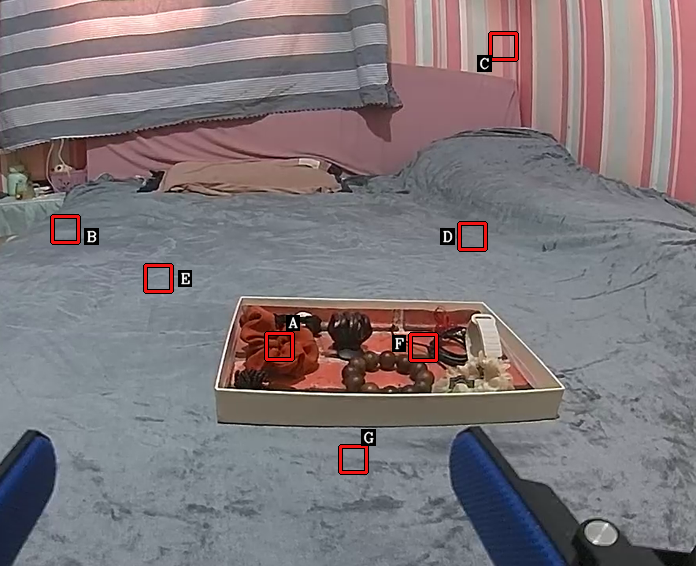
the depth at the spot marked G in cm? It's 36.8 cm away.
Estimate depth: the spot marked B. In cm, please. That's 105.2 cm.
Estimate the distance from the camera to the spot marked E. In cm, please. Somewhere near 75.3 cm.
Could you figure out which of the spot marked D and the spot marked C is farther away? I think the spot marked C.
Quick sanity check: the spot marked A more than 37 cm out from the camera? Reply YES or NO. YES
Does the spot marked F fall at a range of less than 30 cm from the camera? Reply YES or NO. NO
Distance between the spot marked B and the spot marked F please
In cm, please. Roughly 93.9 cm.
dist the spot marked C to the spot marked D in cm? Roughly 153.2 cm.
